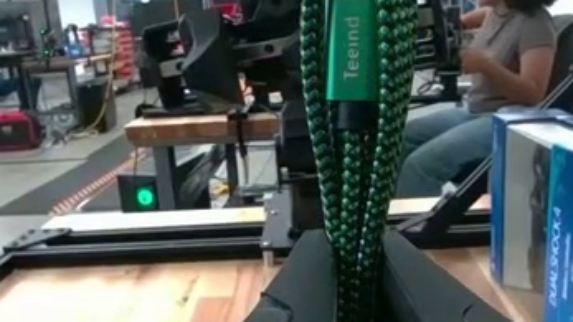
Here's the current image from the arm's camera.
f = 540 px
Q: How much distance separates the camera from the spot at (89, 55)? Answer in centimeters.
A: The spot at (89, 55) sits about 524.4 cm away.
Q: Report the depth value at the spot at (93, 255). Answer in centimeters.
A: Maybe 65.5 cm.
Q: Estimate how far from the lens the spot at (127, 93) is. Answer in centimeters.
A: The camera is 587.2 cm from the spot at (127, 93).
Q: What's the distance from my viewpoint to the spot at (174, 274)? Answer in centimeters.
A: Roughly 61.1 cm.
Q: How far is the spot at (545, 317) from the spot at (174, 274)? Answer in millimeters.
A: I get 388 mm.
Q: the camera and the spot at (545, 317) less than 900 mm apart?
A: Yes.
